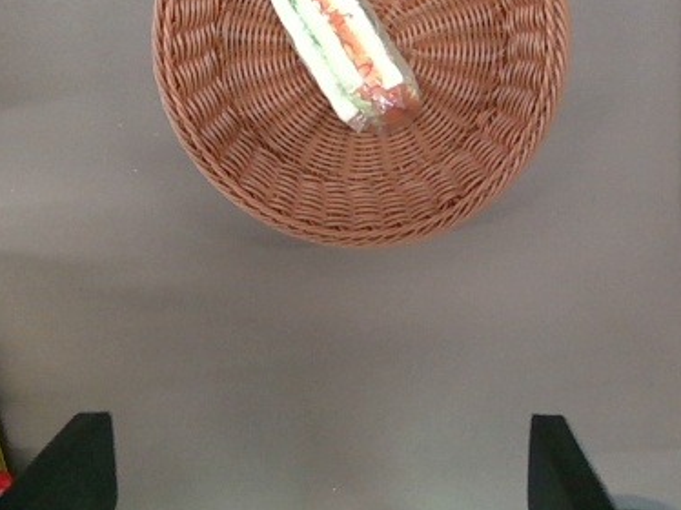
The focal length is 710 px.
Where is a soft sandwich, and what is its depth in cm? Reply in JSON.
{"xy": [339, 33], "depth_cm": 45.0}
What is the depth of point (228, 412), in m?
0.650
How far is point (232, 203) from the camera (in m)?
0.586
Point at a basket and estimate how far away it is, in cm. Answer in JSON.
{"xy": [361, 192], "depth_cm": 56.7}
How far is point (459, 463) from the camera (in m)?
0.675
